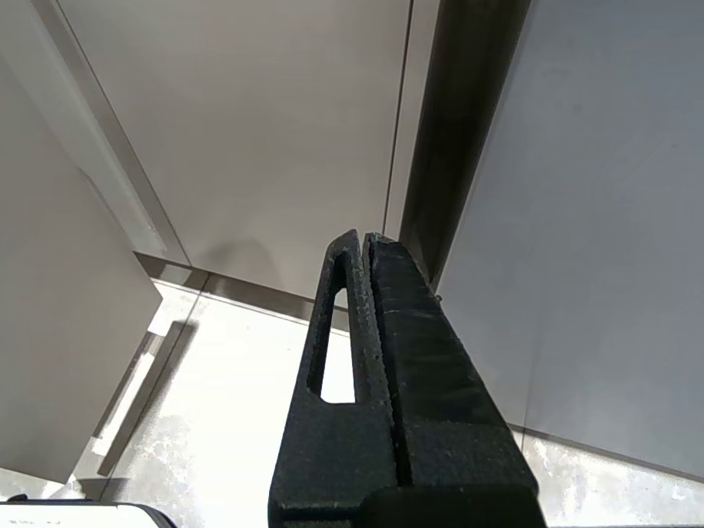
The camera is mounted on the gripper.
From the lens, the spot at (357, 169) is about 50 centimetres away.
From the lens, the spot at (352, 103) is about 43 centimetres away.
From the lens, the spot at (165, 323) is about 88 centimetres away.
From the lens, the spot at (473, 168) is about 34 centimetres away.
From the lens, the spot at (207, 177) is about 58 centimetres away.
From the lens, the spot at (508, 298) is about 45 centimetres away.
